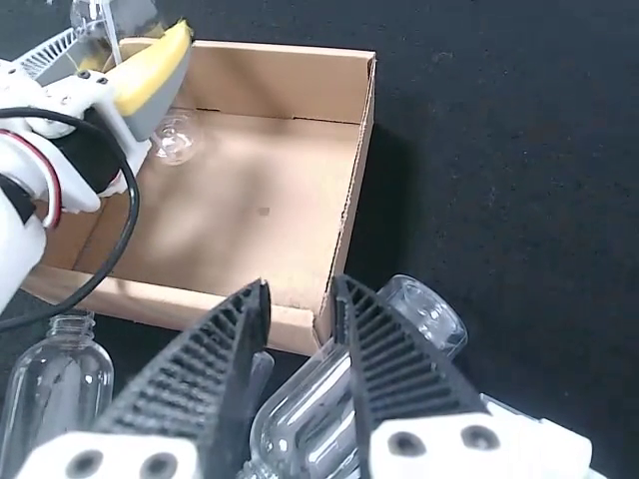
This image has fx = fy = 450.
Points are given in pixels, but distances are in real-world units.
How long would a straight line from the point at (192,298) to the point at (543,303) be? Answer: It's about 15.6 cm.
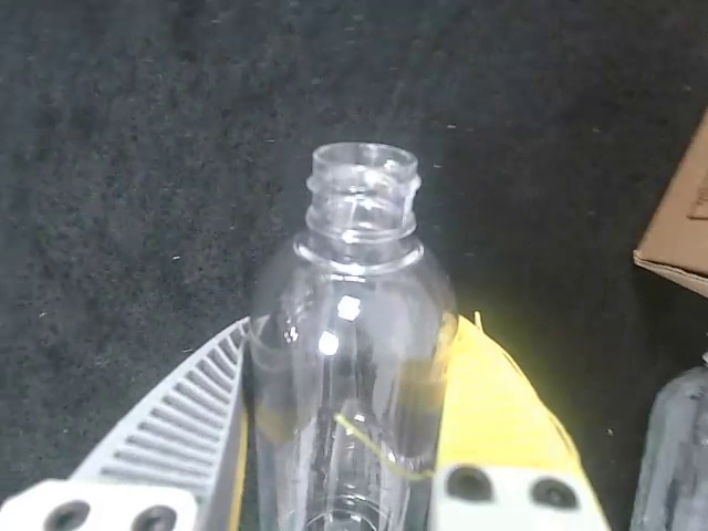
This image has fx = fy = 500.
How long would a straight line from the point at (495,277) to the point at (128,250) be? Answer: It's about 11.5 cm.
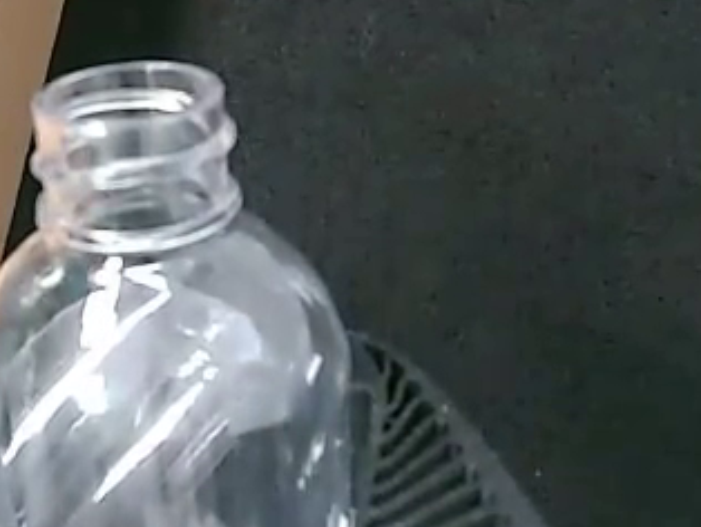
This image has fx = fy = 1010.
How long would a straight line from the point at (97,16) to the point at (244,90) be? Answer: It's about 3.9 cm.
